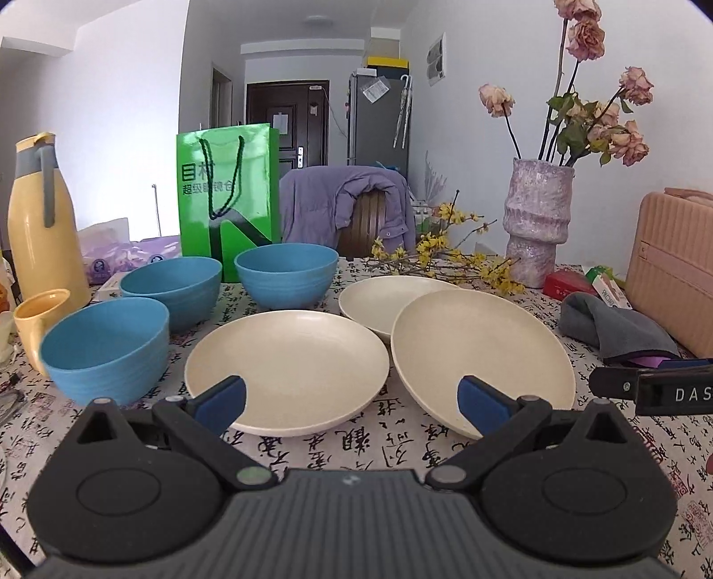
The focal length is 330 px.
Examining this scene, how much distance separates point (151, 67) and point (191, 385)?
3.059m

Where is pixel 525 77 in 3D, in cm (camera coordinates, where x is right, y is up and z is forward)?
(68.7, 87.7, 98.1)

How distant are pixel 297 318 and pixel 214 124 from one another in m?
3.788

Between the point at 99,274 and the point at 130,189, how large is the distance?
2492 millimetres

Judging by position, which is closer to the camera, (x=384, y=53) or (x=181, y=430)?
(x=181, y=430)

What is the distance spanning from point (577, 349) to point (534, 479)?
0.419 meters

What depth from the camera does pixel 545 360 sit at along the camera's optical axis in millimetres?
304

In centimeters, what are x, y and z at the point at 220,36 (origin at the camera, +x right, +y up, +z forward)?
(-148.7, 293.9, 266.8)

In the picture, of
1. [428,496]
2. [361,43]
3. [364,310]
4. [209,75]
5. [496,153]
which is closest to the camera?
[428,496]

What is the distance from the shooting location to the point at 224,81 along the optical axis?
10.562ft

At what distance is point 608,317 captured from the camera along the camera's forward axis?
1.128 feet

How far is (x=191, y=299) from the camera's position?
36.3 centimetres

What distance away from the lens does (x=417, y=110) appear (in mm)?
2534

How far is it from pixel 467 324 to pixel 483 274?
0.513 feet

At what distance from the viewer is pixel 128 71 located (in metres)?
1.896

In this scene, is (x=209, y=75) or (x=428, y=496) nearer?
(x=428, y=496)

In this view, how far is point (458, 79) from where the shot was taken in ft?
5.280

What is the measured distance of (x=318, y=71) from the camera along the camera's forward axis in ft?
12.997

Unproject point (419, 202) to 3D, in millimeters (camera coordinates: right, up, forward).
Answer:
(480, 687, 2320)

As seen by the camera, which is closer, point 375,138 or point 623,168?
point 623,168

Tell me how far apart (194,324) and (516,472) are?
0.417 m

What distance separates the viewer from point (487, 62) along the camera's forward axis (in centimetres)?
124.3

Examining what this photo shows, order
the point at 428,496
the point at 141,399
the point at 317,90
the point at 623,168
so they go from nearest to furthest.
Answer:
1. the point at 428,496
2. the point at 141,399
3. the point at 623,168
4. the point at 317,90
